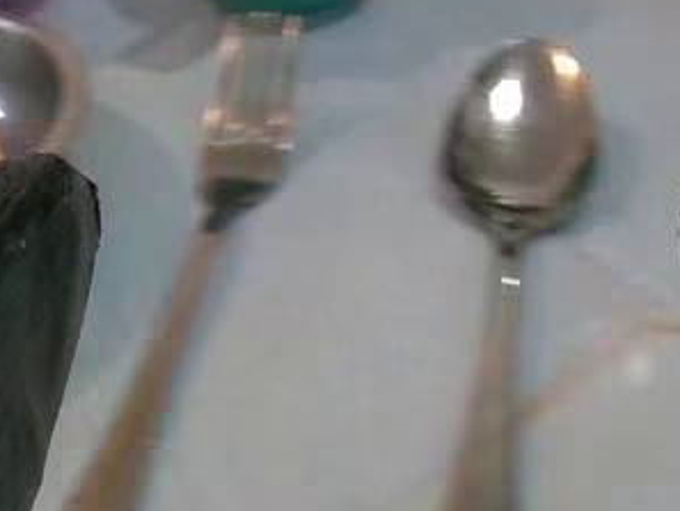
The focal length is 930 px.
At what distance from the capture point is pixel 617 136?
0.869 feet

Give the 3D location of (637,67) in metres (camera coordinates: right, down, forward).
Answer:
(0.096, -0.061, 0.298)

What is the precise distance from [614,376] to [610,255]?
41 millimetres

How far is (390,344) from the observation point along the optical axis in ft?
0.665

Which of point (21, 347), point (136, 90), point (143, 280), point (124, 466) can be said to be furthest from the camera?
point (136, 90)

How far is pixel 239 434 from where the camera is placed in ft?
0.607

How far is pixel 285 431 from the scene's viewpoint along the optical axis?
0.608 feet

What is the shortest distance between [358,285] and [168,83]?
0.116 meters

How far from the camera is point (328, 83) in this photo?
0.295 m

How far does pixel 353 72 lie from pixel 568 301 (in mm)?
122

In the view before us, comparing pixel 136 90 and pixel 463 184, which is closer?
pixel 463 184

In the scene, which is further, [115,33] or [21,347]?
[115,33]

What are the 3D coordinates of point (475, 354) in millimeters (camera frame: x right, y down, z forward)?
(28, 20, 199)

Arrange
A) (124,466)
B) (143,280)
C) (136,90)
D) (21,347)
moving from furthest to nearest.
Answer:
(136,90) > (143,280) > (124,466) > (21,347)

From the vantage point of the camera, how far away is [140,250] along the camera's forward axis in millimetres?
229

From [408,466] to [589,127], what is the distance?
99 millimetres

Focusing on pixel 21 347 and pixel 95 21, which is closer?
pixel 21 347

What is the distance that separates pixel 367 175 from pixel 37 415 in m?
0.175

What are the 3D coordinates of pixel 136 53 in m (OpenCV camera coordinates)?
(-0.071, -0.070, 0.314)

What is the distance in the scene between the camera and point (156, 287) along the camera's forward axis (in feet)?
0.717

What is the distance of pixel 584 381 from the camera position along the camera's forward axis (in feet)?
0.631

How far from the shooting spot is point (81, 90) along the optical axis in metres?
0.227

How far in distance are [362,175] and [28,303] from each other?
177 millimetres
